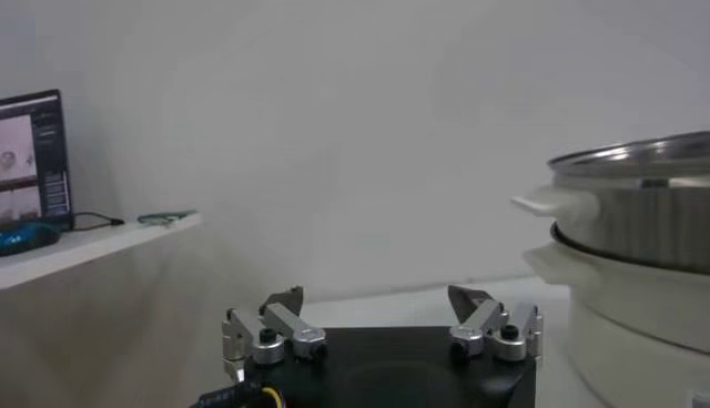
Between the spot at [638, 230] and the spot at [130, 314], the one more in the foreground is the spot at [638, 230].
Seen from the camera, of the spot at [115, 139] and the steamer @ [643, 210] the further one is the spot at [115, 139].
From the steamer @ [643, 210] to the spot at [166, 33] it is 78.3 cm.
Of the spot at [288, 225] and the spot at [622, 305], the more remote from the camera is the spot at [288, 225].
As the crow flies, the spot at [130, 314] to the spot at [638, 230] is 88.1 cm.
